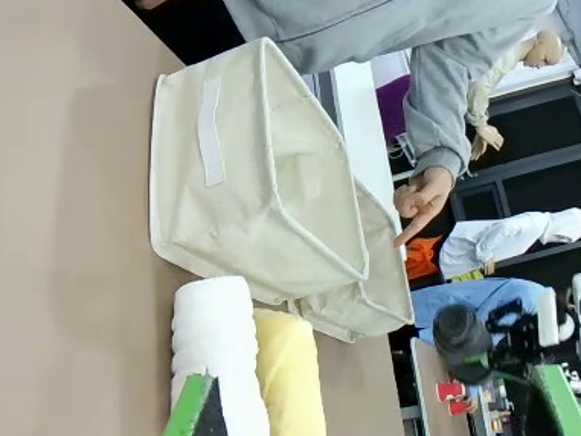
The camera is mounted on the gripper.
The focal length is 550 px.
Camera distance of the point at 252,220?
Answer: roughly 500 mm
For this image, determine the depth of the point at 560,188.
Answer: roughly 3650 mm
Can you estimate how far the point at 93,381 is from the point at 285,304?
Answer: roughly 410 mm
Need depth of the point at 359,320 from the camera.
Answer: roughly 855 mm
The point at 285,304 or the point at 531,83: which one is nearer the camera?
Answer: the point at 285,304
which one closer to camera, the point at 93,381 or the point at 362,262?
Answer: the point at 93,381
